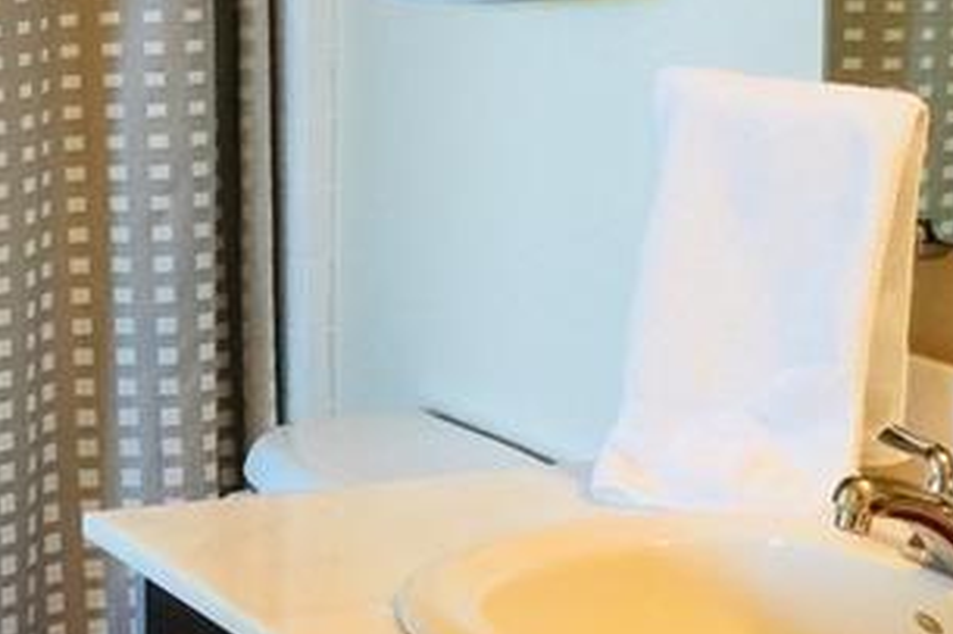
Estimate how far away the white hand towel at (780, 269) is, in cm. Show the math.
Edges: (808, 81), (732, 518)
Real span ≈ 33.9 cm
Apparent span = √((808 − 732)² + (518 − 81)²) = 444 px
Focal length ≈ 3140 px
Distance from the camera = focal length × real span ÷ apparent span = 3140 × 33.9 ÷ 444 = 239.7 cm
